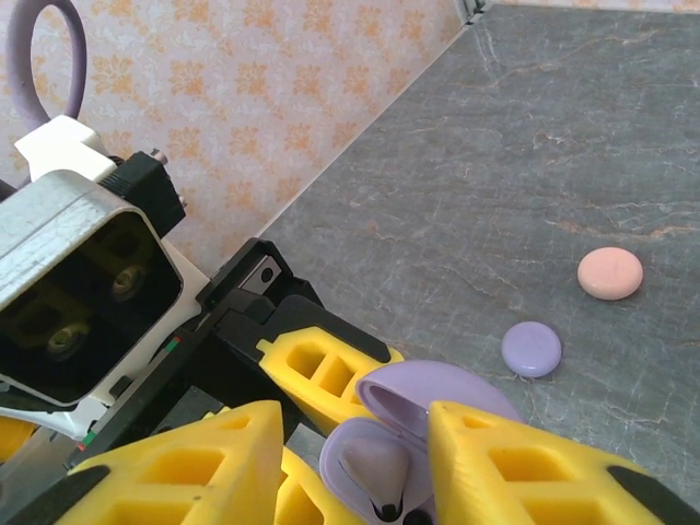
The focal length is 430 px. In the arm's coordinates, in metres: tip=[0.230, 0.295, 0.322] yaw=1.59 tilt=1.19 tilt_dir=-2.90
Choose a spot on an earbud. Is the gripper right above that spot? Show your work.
Earbud: pixel (377, 465)
Spot straight below the gripper: (388, 438)
Offset right in the picture: about -0.002 m
Offset up in the picture: about -0.006 m
Picture right, in the arm's axes = (cos(yaw), sin(yaw)) = (cos(1.59), sin(1.59)) = (-0.019, 1.000)
Picture up, in the arm's axes = (-sin(yaw), cos(yaw)) = (-1.000, -0.019)
Move = offset right * picture right + offset up * picture up = -0.002 * (-0.019, 1.000) + (-0.006) * (-1.000, -0.019) = (0.006, -0.002) m
Goal = tip + move = (0.230, 0.295) + (0.006, -0.002) = (0.236, 0.293) m
Length of the move = sqrt(0.006^2 + (-0.002)^2) = 0.006 m
Lined up (within 0.02 m)? 0.006 < 0.02, so yes
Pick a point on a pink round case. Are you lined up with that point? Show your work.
Pink round case: pixel (610, 272)
Spot straight below the gripper: (388, 438)
Offset right in the picture: about 0.097 m
Offset up in the picture: about 0.188 m
Picture right, in the arm's axes = (cos(yaw), sin(yaw)) = (cos(1.59), sin(1.59)) = (-0.019, 1.000)
Picture up, in the arm's axes = (-sin(yaw), cos(yaw)) = (-1.000, -0.019)
Move = offset right * picture right + offset up * picture up = 0.097 * (-0.019, 1.000) + 0.188 * (-1.000, -0.019) = (-0.190, 0.093) m
Goal = tip + move = (0.230, 0.295) + (-0.190, 0.093) = (0.040, 0.388) m
Length of the move = sqrt((-0.190)^2 + 0.093^2) = 0.212 m
Lined up (within 0.02 m)? 0.212 >= 0.02, so no
